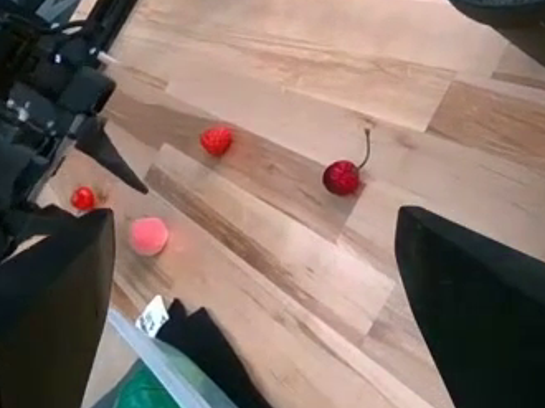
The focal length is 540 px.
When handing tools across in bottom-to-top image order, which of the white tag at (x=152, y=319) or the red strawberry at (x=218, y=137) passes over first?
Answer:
the white tag
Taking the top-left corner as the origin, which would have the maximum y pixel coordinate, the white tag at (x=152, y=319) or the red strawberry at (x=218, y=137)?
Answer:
the white tag
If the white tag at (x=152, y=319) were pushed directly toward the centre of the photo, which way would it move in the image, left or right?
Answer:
right
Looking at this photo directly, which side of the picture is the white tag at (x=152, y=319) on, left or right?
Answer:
left
